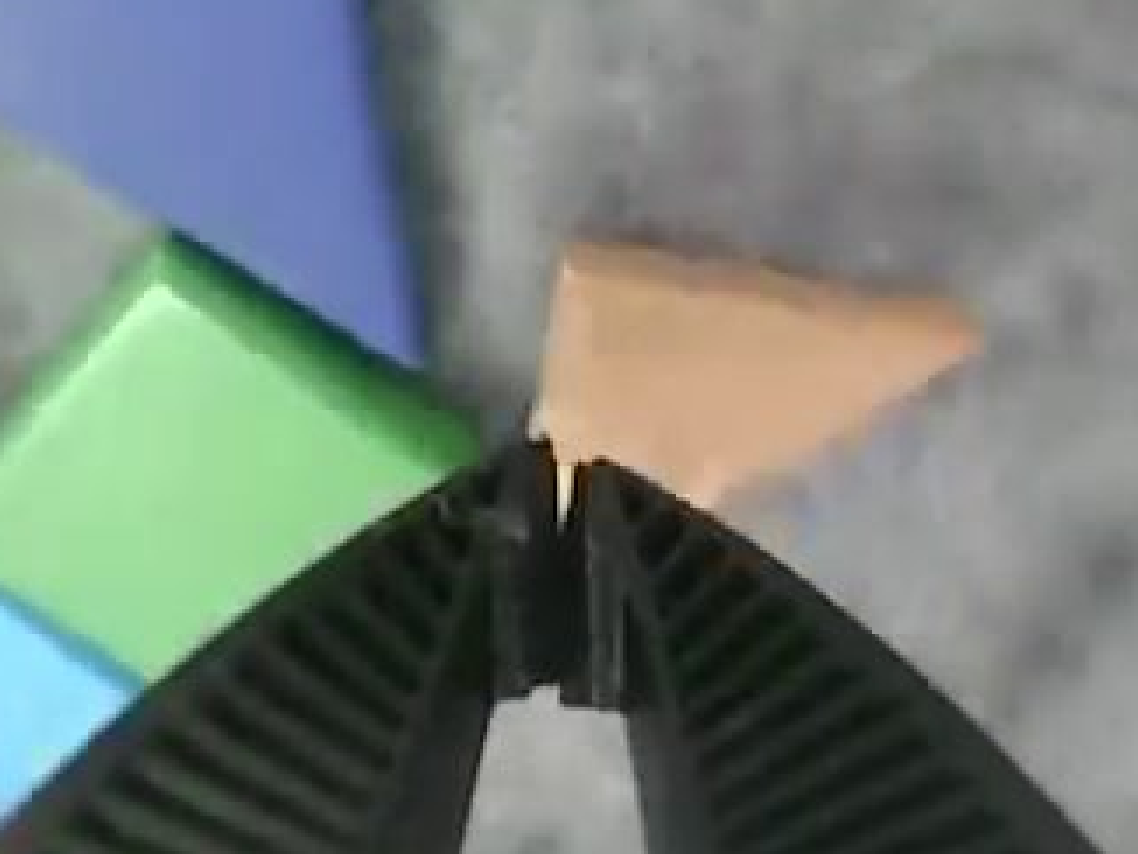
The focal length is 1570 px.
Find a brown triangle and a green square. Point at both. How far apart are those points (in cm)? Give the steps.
Brown triangle: at (744, 358), depth ≈ 12.5 cm
Green square: at (176, 446), depth ≈ 12.7 cm
Gap in the image plane ≈ 4.6 cm
Depth gap = 12.7 - 12.5 = 0.2 cm
Straight-line distance = √(gap in the image plane² + depth gap²) = √(4.6² + 0.2²) = 4.6 cm
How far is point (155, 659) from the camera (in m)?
0.135
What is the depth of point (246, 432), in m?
0.127
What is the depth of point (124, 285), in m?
0.124
